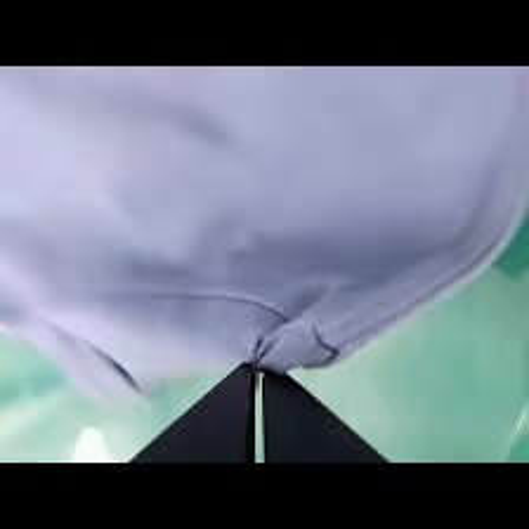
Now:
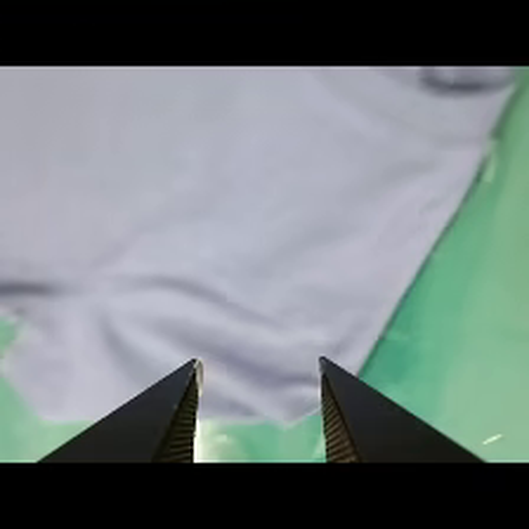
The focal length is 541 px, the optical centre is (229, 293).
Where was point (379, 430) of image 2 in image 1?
on the gripper
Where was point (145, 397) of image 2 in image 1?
on the gripper
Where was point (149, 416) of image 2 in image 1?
on the gripper
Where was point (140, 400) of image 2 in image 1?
on the gripper
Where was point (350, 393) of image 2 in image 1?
on the gripper
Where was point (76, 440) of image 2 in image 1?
on the gripper
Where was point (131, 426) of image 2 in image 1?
on the gripper
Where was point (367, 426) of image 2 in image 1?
on the gripper
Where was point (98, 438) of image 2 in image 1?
on the gripper
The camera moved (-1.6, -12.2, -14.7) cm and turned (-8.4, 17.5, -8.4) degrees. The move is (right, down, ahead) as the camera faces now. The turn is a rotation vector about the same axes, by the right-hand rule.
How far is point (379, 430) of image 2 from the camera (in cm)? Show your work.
Same point in image 1: it moves with the camera, so can't triangulate
Depth by eye ≈ 11.5 cm
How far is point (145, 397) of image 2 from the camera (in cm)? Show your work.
Same point in image 1: it moves with the camera, so can't triangulate
Depth by eye ≈ 13.6 cm
